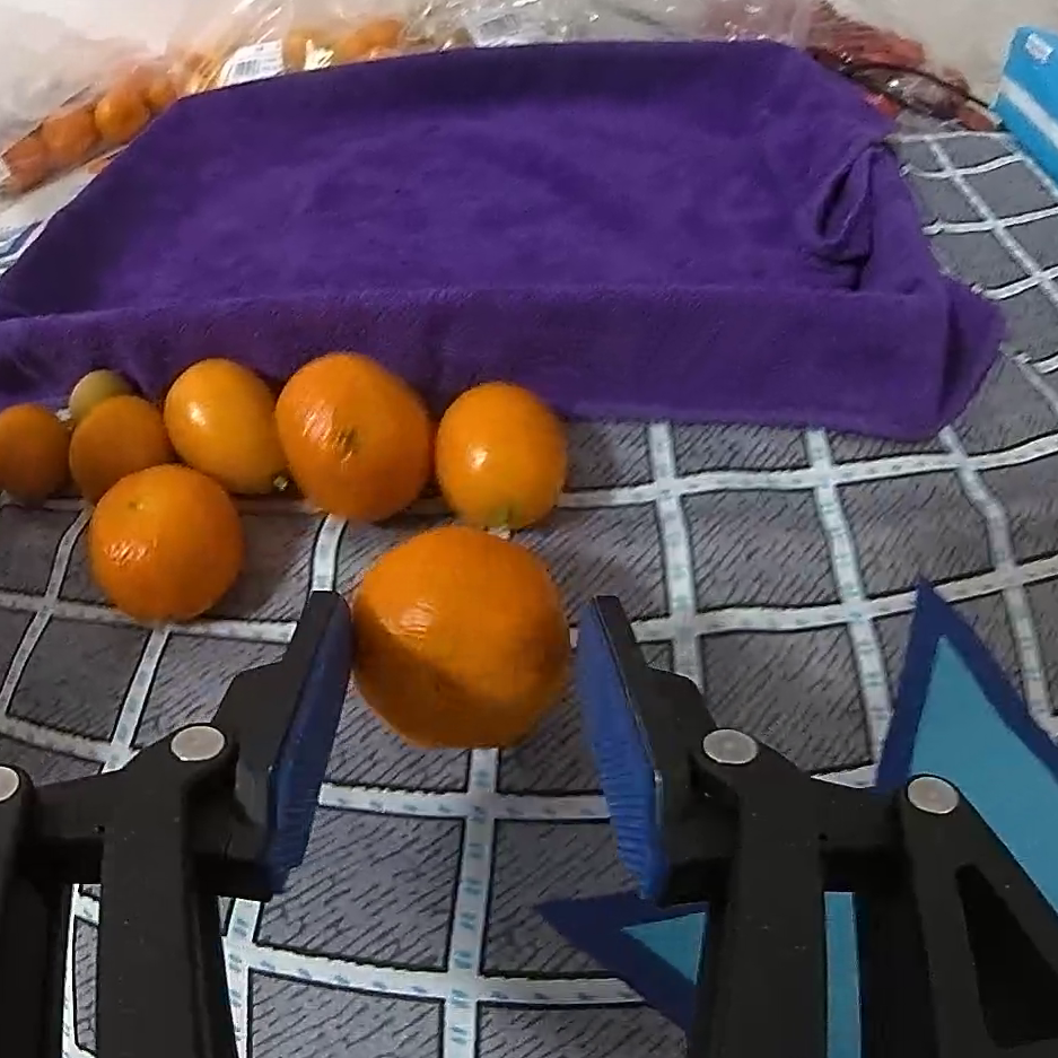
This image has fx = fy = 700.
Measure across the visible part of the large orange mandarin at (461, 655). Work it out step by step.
Actual size ≈ 3.9 cm
Edge pixels: (456, 525), (465, 746)
Apparent size = sqrt((465 - 456)^2 + (746 - 525)^2) = 221 px
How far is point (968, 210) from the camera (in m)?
0.223
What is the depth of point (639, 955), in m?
0.094
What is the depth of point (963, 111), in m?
0.273
